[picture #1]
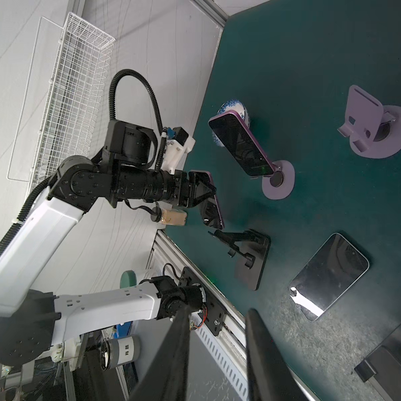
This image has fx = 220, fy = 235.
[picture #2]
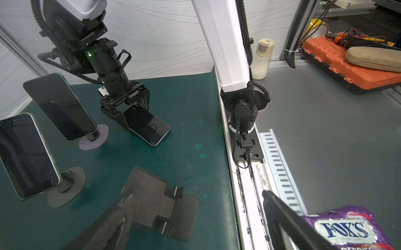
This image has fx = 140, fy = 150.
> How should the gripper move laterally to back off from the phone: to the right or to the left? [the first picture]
left
